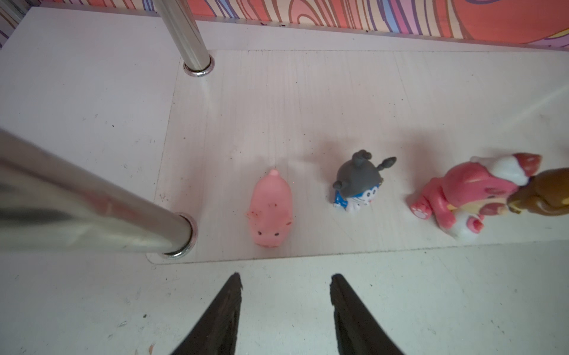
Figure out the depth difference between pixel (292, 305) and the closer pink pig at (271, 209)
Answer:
5.9cm
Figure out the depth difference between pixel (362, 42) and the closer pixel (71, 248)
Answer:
26.0cm
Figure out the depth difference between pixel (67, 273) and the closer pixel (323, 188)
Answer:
2.7cm
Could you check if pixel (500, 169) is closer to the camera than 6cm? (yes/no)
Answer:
no
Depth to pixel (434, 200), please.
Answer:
14.6cm
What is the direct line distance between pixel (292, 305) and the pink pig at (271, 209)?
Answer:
11.4cm
